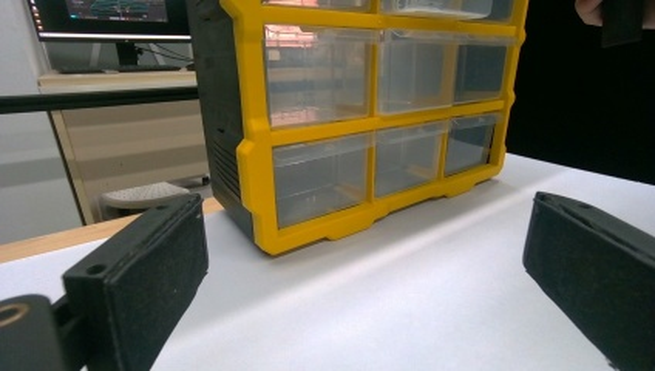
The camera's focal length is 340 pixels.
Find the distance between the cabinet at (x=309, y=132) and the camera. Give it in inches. Depth: 11.8 inches.
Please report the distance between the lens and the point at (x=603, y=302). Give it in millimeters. The depth is 72 millimeters.
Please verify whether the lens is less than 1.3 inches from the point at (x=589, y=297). no
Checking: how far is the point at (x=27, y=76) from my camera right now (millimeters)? Around 1103 millimeters.
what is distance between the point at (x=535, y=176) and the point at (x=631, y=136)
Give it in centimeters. ~81.4 centimeters
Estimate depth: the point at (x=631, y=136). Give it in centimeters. That's 103.3 centimeters.
